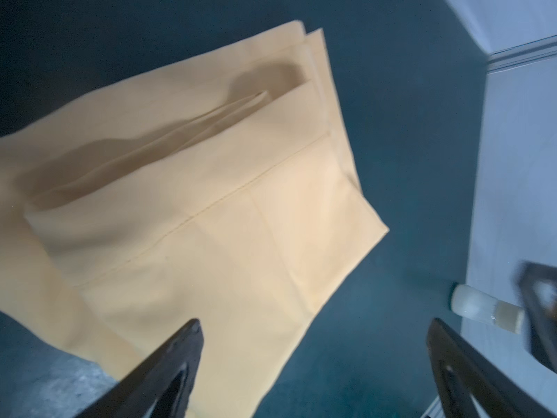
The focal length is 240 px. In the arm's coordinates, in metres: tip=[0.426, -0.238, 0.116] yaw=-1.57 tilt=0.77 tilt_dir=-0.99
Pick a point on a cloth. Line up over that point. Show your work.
Cloth: pixel (100, 258)
Going straight down, the gripper lands at: (228, 271)
Gap right in the image ≈ -0.067 m
Gap up in the image ≈ 0.020 m
Image right, in the arm's axes = (cos(yaw), sin(yaw)) = (cos(-1.57), sin(-1.57)) = (0.001, -1.000)
Image up, in the arm's axes = (-sin(yaw), cos(yaw)) = (1.000, 0.001)
Move = gap right × image right + gap up × image up = -0.067 × (0.001, -1.000) + 0.020 × (1.000, 0.001) = (0.020, 0.067) m
Goal = tip + move = (0.426, -0.238) + (0.020, 0.067) = (0.446, -0.171) m
Length of the move = √(0.020² + 0.067²) = 0.070 m
Lined up before the move (within 0.02 m)? 0.070 ≥ 0.02, so no
